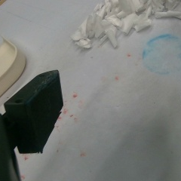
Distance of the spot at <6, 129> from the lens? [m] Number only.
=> 0.073
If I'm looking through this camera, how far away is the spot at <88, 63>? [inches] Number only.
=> 7.3
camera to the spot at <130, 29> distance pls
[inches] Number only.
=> 7.2
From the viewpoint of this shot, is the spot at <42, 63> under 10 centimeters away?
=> No.
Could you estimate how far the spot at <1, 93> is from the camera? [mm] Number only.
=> 214
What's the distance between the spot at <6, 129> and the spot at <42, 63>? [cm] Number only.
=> 15.7
